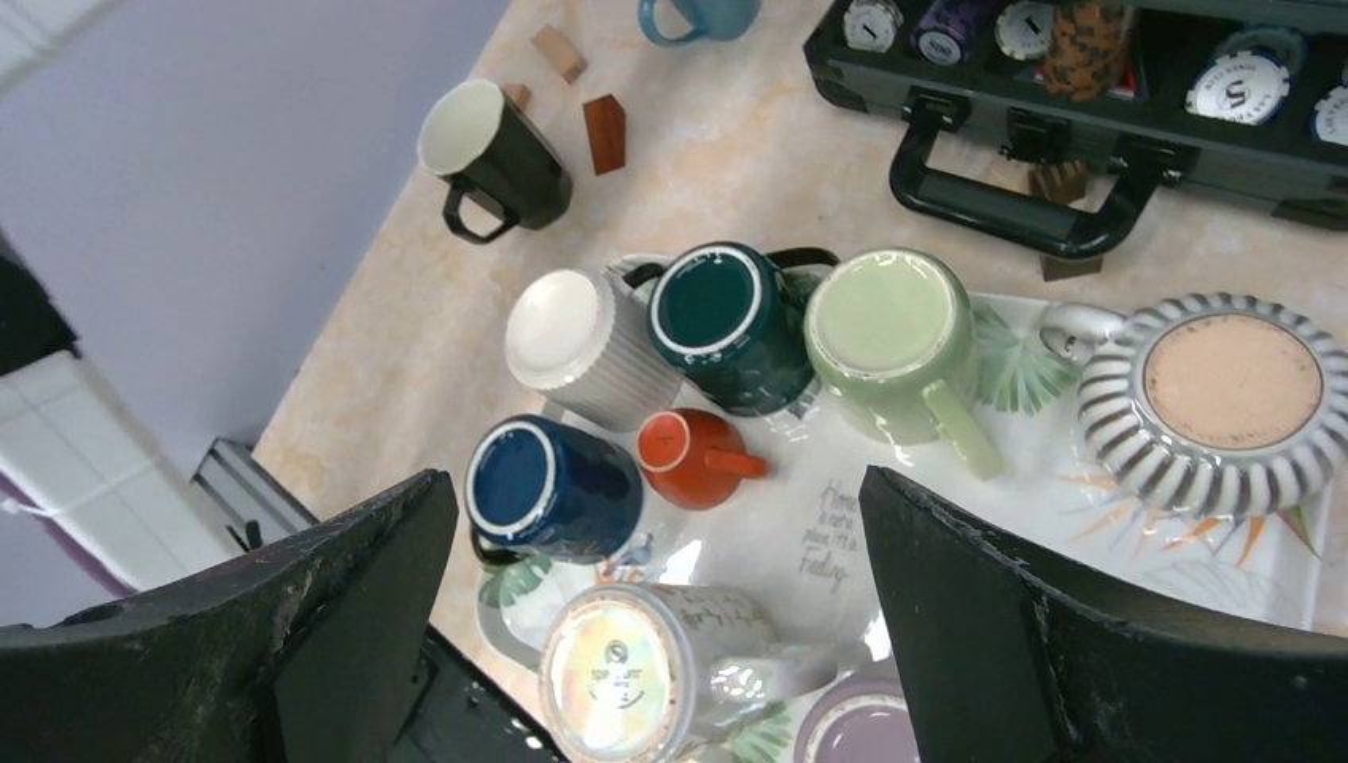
the blue mug at (553,480) span across:
0.11 meters.
nearer to lens (the purple mug at (859,727) / the leaf-print tray at (774,544)):
The purple mug.
range to the dark green mug at (727,302):
0.39 meters.
estimated depth of the blue mug at (553,480):
0.40 meters.
